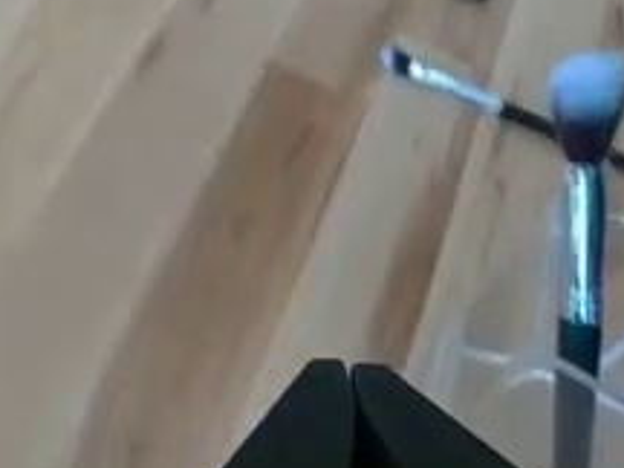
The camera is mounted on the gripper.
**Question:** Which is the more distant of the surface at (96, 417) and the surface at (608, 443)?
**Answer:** the surface at (608, 443)

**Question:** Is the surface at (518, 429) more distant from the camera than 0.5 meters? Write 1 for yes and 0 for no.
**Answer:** 0

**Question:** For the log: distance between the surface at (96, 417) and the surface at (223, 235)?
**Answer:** 0.080 meters

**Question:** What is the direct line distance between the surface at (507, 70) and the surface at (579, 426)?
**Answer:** 0.184 meters

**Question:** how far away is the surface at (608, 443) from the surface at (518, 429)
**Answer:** 0.034 meters

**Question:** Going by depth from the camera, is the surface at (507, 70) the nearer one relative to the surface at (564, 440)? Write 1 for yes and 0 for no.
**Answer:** 0

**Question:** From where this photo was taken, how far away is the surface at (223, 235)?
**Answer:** 0.322 meters

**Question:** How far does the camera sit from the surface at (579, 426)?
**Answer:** 0.282 meters

